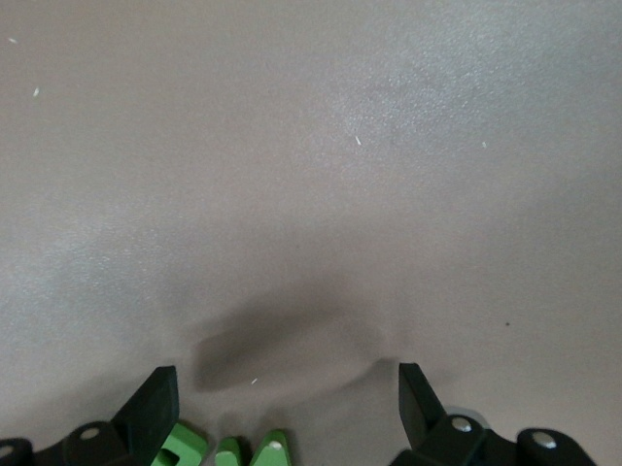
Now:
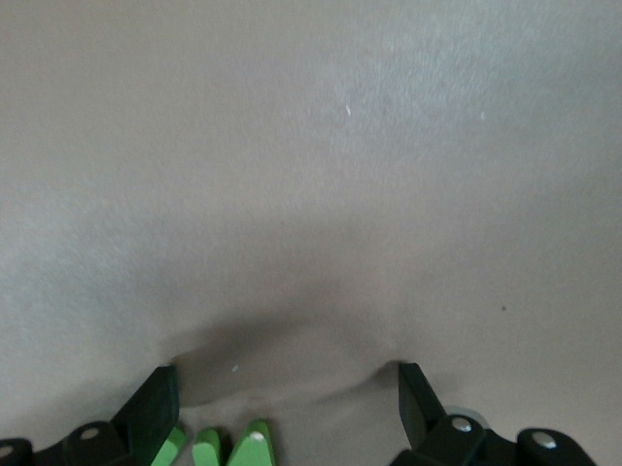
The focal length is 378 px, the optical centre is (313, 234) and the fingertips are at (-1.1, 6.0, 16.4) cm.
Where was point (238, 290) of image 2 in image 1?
[244, 291]
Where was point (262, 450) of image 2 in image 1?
[280, 458]
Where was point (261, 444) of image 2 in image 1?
[279, 452]
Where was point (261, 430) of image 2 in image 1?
[279, 439]
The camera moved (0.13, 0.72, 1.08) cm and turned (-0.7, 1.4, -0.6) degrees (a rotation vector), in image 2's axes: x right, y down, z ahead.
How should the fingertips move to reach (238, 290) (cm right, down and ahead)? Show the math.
Match in image 1: (244, 291)
Lens distortion: small
Without the rotation = (244, 291) rotated by (0.7, -1.4, 0.6) degrees = (234, 286)
Shift in x = 234 - 238 = -4 px, too small to triangulate
Estimated depth ≈ 14.4 cm
Right of the camera = (x - centre x) * depth / focal length = (238 - 313) * 14.4 / 378 = -2.9 cm
Down from the camera = (y - centre y) * depth / focal length = (290 - 234) * 14.4 / 378 = 2.1 cm
From the fingertips = (right, down, depth) - fingertips = (-2.9, 2.1, 14.4) - (-1.1, 6.0, 16.4) = (-1.8, -3.9, -2.0) cm
Is that point where the fingertips would close? no
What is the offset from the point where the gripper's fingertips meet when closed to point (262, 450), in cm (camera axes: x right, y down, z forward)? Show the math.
Match in image 1: (280, 458)
Lens distortion: small
Without the rotation = (280, 458) rotated by (0.7, -1.4, 0.6) degrees = (269, 452)
Shift in x = 269 - 262 = 7 px, too small to triangulate
Estimated depth ≈ 14.5 cm
Right of the camera = (x - centre x) * depth / focal length = (262 - 313) * 14.5 / 378 = -2.0 cm
Down from the camera = (y - centre y) * depth / focal length = (450 - 234) * 14.5 / 378 = 8.3 cm
From the fingertips = (right, down, depth) - fingertips = (-2.0, 8.3, 14.5) - (-1.1, 6.0, 16.4) = (-0.9, 2.3, -1.9) cm
Is that point where the fingertips would close? no
